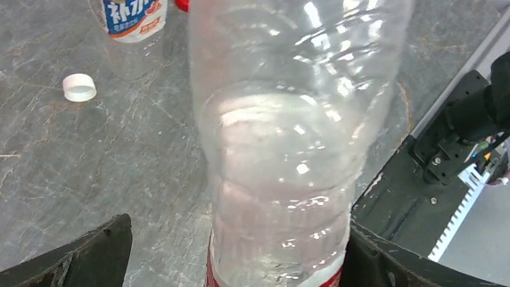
After the white cap at (79, 89) and the bottle at (295, 67) trade places, the bottle at (295, 67) ends up on which side of where it started in the image, left or right?
1. left
2. right
1.
If one person said the bottle at (295, 67) is left of the white cap at (79, 89) and another said the white cap at (79, 89) is left of the bottle at (295, 67), which claim would be right, the second claim or the first claim?
1. the first claim
2. the second claim
2.
Consider two claims. First: the bottle at (295, 67) is farther from the lens than the white cap at (79, 89). Second: the white cap at (79, 89) is farther from the lens than the bottle at (295, 67). Which one is wrong, the first claim or the second claim?
1. the first claim
2. the second claim
1.
Is `depth(the bottle at (295, 67)) - depth(the white cap at (79, 89))` negative or positive?
1. negative
2. positive
1.
